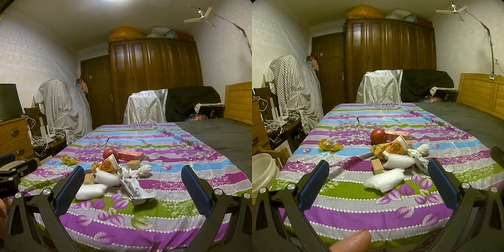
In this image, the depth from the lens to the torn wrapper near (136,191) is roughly 27.7 cm.
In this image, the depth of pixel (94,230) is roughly 18.1 cm.
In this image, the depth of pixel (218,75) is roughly 143.9 cm.
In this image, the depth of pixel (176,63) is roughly 205.4 cm.
